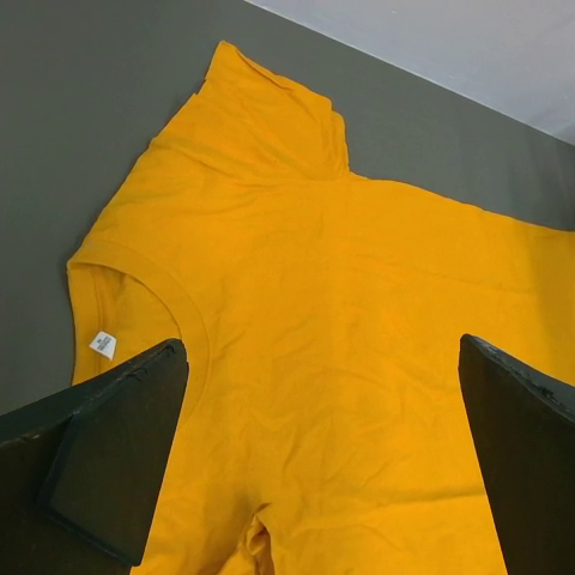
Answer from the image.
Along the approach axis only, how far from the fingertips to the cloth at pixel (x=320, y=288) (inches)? approximately 8.0 in
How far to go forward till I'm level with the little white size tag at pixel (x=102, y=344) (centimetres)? approximately 9.5 cm
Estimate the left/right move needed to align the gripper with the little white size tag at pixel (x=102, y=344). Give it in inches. left by 5.9 in
